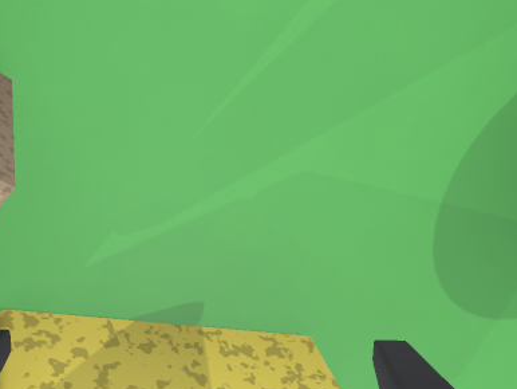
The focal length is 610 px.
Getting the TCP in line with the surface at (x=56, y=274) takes 0.032m left and 0.005m up.
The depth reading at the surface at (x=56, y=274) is 0.137m.
